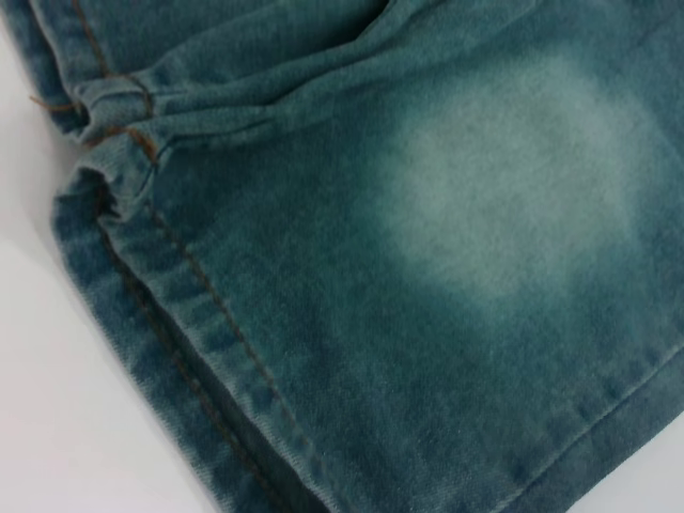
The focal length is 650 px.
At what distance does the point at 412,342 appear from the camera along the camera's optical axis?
220 millimetres

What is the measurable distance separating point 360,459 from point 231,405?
0.04 meters

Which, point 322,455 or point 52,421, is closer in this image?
point 52,421

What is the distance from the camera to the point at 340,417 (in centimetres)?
19.9

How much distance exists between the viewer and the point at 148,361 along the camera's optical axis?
18.1cm

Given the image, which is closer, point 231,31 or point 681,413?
point 231,31

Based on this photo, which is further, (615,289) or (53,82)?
(615,289)

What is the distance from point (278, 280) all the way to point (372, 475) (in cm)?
6.6

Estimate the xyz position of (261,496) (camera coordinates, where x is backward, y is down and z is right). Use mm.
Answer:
(-183, 66, -21)

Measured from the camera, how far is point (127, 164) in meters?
0.16

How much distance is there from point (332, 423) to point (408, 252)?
0.07 metres

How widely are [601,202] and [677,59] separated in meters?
0.12

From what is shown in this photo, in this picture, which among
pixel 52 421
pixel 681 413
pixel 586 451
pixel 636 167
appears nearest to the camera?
pixel 52 421

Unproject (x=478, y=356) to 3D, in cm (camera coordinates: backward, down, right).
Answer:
(-23.1, 3.4, 5.0)

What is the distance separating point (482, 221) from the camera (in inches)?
9.96

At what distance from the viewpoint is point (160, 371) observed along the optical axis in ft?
0.60

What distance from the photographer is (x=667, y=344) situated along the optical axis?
0.28 metres

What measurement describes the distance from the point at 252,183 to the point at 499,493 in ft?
0.43

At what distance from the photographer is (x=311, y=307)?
0.21 meters

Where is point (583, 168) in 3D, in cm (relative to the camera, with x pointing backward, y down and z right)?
(-28.9, -4.1, 10.9)

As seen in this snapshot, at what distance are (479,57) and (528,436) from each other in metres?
0.16

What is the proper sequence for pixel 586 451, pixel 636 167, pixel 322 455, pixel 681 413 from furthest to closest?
pixel 636 167 → pixel 681 413 → pixel 586 451 → pixel 322 455

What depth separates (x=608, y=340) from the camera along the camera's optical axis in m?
0.26
